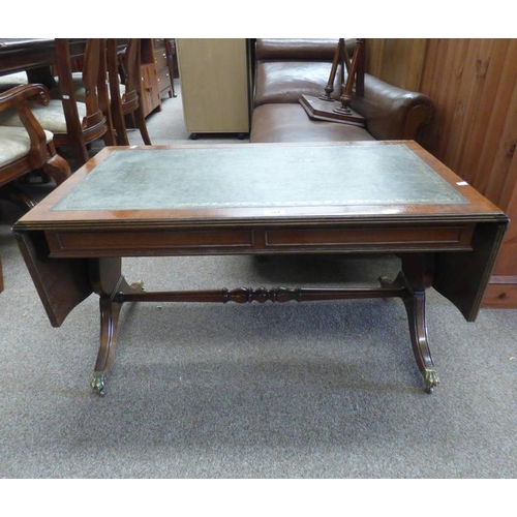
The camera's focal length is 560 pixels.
### Say which is physically larger, the mahogany sofa table or the table apron. Use a full sentence.
The bigger of the two, the table apron or the mahogany sofa table, is the mahogany sofa table.

### need distance the mahogany sofa table at (262,224) to the table apron at (260,239)
I need it in millimeters. Use a full sentence.
In the real scene, the mahogany sofa table at (262,224) and the table apron at (260,239) are separated by 44 millimeters, point to point.

### Tell me the distance from the viewpoint to the mahogany sofa table. I need it in millimeters. Use a full sentence.
The camera sees the mahogany sofa table at a depth of 1159 millimeters.

